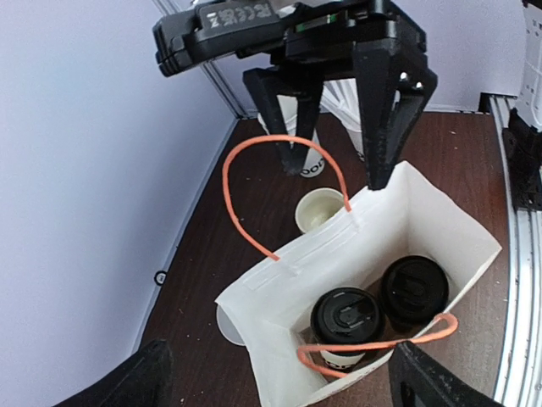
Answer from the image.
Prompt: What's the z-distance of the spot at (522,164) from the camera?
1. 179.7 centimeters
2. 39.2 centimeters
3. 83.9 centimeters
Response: 2. 39.2 centimeters

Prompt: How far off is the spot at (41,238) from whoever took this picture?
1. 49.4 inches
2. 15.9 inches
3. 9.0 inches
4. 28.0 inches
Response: 2. 15.9 inches

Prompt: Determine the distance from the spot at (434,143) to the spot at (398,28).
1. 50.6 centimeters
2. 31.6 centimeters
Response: 1. 50.6 centimeters

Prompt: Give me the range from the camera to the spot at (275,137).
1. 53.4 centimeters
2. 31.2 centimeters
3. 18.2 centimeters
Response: 3. 18.2 centimeters

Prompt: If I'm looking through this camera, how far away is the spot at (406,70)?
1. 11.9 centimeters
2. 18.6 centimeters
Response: 1. 11.9 centimeters

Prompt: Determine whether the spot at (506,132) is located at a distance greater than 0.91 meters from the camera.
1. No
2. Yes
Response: 1. No

